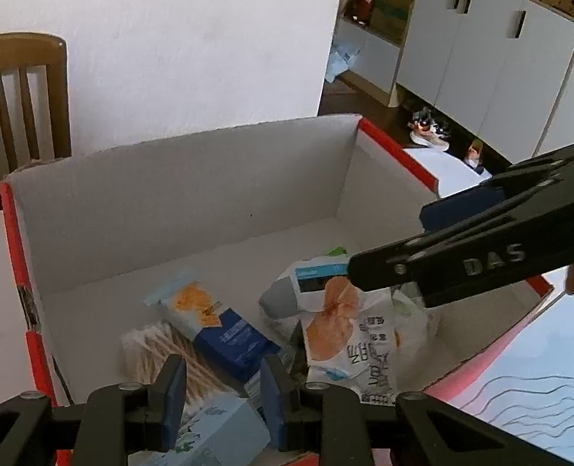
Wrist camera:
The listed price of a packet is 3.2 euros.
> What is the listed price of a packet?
3.2 euros
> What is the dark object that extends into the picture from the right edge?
It appears to be a black mechanical arm or gripper part.
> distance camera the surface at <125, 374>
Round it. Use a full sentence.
The surface at <125, 374> appears at a camera distance of 27 centimetres.
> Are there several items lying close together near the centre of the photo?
Yes, several items are lying close together there.
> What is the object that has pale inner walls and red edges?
It is an open box or bin.
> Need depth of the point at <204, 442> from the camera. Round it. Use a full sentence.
The point at <204, 442> lies at roughly 21 centimetres from the camera.
